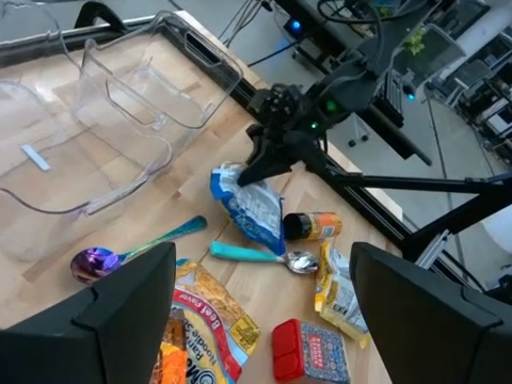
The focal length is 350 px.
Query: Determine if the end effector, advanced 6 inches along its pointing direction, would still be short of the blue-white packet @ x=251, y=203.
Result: Yes
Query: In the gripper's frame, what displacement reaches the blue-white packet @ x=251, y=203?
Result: Right by 0.5 inches, down by 4.8 inches, forward by 14.2 inches
